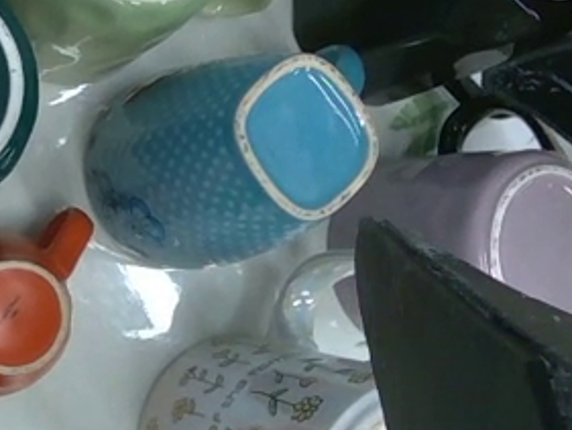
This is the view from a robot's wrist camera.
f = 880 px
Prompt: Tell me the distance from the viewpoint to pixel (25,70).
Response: ~0.264 m

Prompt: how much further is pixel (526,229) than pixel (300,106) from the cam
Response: ~0.075 m

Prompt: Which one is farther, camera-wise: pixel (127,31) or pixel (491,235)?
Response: pixel (491,235)

